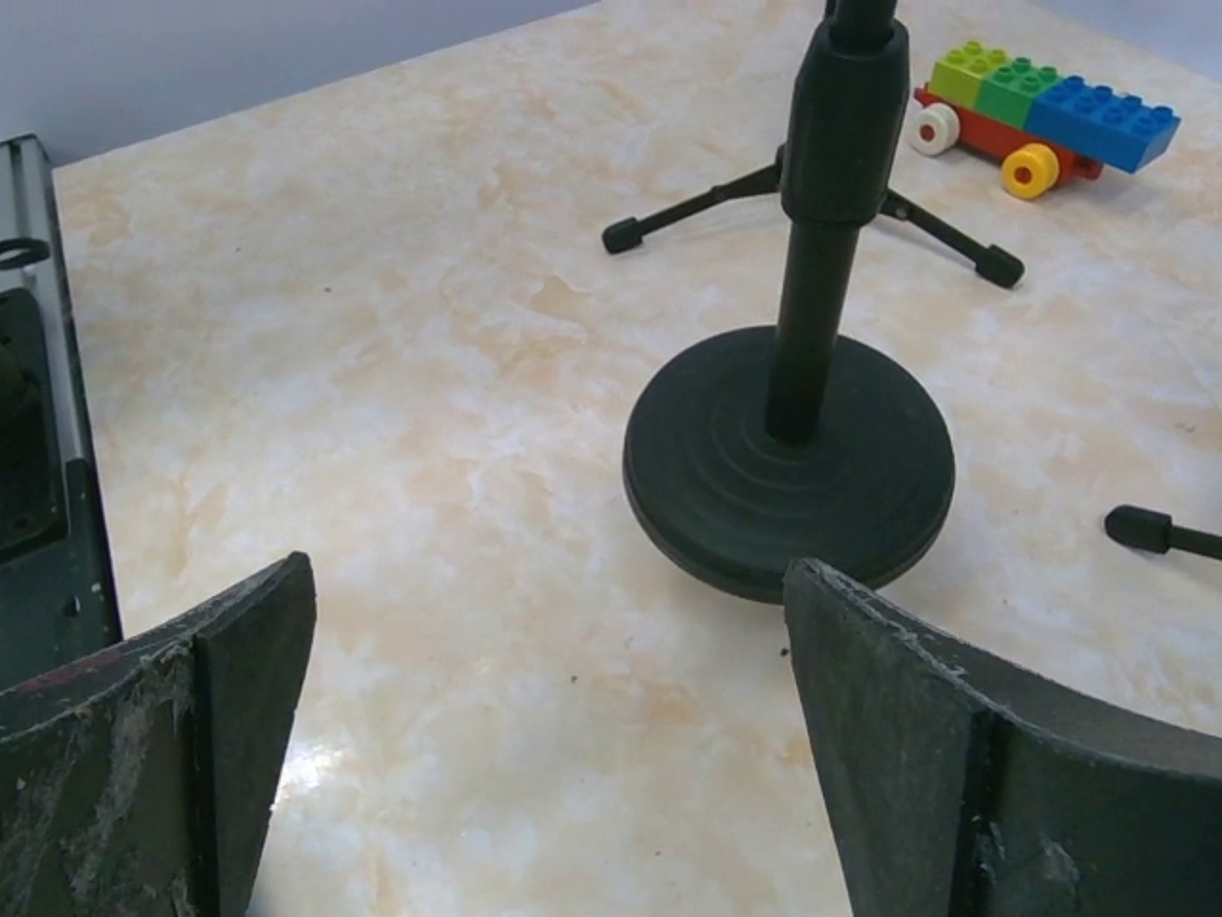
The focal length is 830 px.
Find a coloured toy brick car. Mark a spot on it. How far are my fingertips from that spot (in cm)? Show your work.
Where the fingertips would meet: at (549, 578), depth ~ 14.9 cm
Coloured toy brick car: at (1007, 109), depth ~ 46.0 cm
Ahead = object depth - fingertip depth = 46.0 - 14.9 = 31.1 cm
Right of the fingertips ~ 24.9 cm
Down from the fingertips ~ -22.0 cm
Straight-line distance = sqrt(ahead**2 + right**2 + down**2) = sqrt(31.1**2 + 24.9**2 + (-22.0)**2) = 45.5 cm
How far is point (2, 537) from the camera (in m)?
0.357
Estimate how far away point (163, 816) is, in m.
0.091
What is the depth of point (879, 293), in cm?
42.6
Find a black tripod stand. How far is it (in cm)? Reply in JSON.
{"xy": [787, 463], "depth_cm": 26.9}
